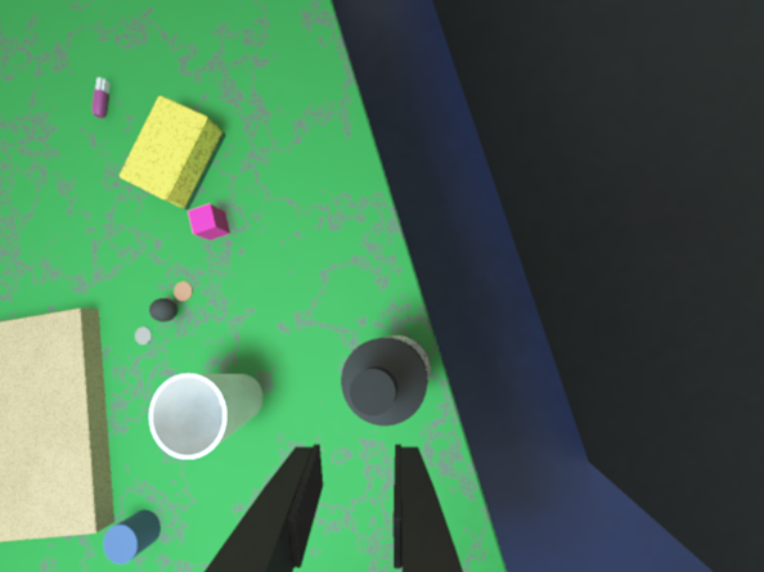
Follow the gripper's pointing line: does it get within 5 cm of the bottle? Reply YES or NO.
YES
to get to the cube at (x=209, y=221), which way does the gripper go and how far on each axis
19.5 cm to the left / 6.4 cm up / 28.7 cm forward
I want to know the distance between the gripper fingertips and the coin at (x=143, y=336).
40.5 cm
